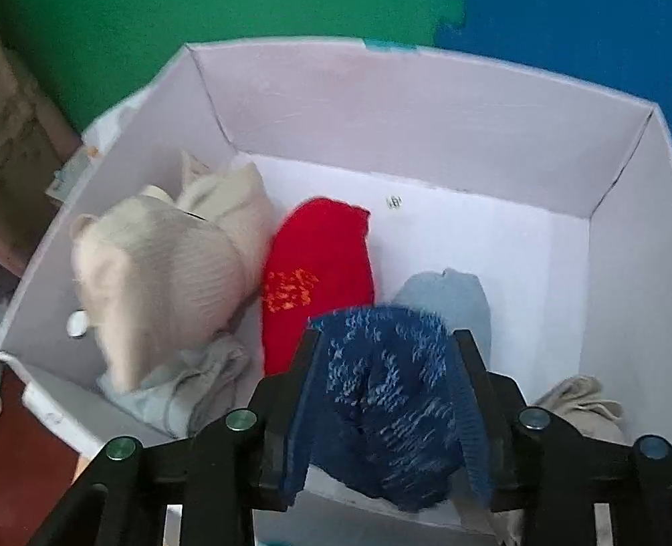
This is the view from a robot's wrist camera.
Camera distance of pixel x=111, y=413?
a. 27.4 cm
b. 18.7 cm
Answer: b.
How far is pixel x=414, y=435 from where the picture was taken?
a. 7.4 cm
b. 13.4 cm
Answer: b.
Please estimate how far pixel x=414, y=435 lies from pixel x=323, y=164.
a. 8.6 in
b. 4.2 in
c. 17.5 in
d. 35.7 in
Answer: a.
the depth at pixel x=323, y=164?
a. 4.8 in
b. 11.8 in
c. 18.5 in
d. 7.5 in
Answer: b.
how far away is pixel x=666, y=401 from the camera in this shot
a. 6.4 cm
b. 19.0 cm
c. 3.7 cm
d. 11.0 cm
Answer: d.
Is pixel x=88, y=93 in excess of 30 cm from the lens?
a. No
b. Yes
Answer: b.
